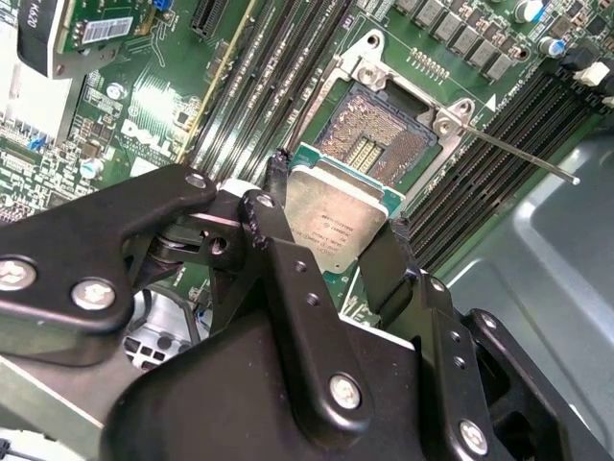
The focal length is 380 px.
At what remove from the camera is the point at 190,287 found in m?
0.246

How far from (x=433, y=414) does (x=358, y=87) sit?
146mm

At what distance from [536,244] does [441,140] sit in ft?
0.238

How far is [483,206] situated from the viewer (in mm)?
212

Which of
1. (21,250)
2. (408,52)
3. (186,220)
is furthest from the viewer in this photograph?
(408,52)

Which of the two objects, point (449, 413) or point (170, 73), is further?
point (170, 73)

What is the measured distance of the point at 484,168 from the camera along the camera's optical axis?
20.0 cm

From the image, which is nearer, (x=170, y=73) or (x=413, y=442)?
(x=413, y=442)

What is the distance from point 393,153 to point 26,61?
154 millimetres

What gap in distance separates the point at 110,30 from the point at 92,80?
0.200ft

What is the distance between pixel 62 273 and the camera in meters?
0.061

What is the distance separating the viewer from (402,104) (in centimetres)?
18.2

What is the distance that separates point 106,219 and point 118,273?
16 mm

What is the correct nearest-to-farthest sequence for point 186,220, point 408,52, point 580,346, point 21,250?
point 21,250, point 186,220, point 580,346, point 408,52

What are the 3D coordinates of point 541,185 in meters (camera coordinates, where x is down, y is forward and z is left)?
(-0.023, 0.206, -0.129)

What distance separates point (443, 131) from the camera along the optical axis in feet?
0.605

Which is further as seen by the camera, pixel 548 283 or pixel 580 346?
pixel 548 283

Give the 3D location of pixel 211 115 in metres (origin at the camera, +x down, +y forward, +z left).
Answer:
(-0.055, 0.184, 0.046)

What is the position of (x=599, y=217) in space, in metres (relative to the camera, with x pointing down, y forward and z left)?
(-0.005, 0.173, -0.135)

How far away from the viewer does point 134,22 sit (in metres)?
0.144

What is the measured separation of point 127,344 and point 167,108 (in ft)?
0.589

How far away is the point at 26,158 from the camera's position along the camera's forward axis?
0.655 ft

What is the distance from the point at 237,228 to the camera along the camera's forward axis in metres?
0.107
